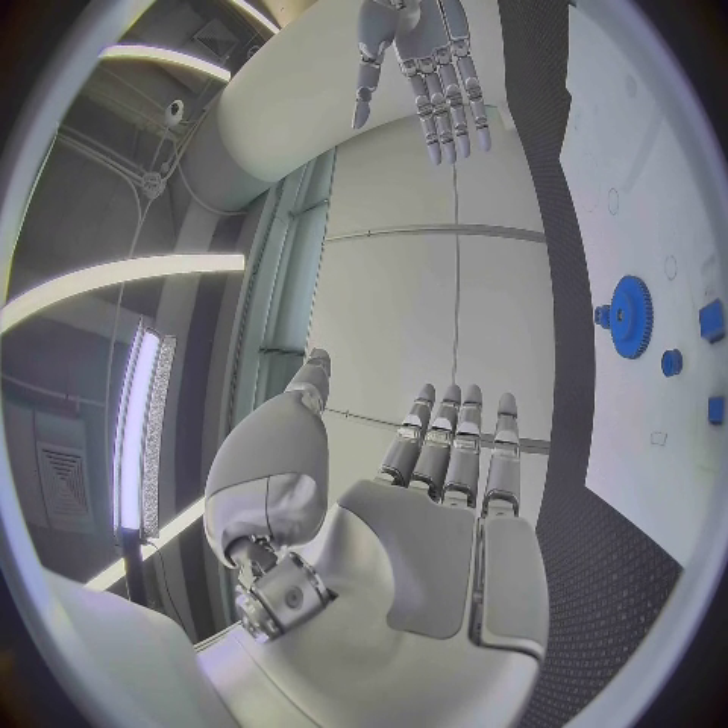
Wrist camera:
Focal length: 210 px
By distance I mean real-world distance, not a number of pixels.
- For the log: distance between the spot at pixel (x=249, y=225) and the spot at pixel (x=546, y=281)?
- 2.36m
- Tell me if the spot at pixel (x=222, y=220) is beyond 0.76m from the camera.
- yes
- Do you think the spot at pixel (x=546, y=281) or the spot at pixel (x=249, y=225) is closer to the camera?
- the spot at pixel (x=546, y=281)
- what's the real distance the spot at pixel (x=199, y=238) to the spot at pixel (x=272, y=246)
- 0.73m
